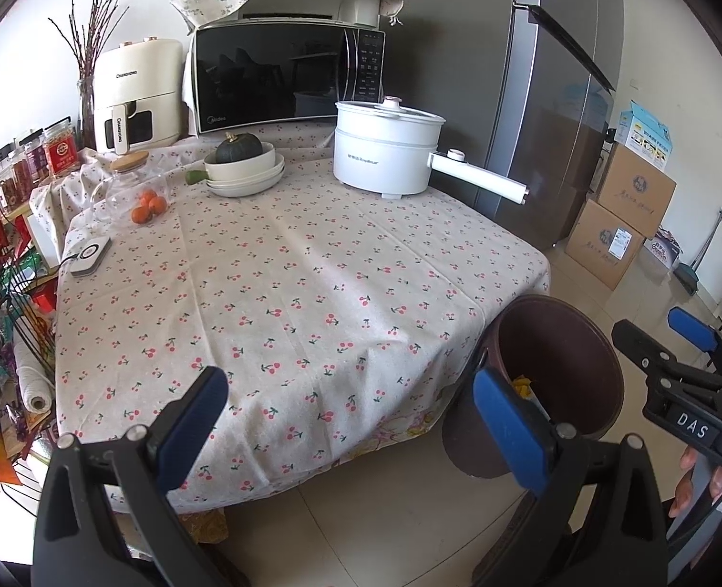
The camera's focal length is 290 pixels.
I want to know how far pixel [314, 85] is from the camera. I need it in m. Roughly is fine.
0.56 meters
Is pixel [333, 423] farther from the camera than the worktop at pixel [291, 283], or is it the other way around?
the worktop at pixel [291, 283]
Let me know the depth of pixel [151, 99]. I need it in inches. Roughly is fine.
17 inches
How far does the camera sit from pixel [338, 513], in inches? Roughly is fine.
16 inches
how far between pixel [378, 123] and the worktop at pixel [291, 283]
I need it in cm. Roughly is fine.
34 centimeters
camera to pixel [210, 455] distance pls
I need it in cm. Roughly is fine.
19 centimeters
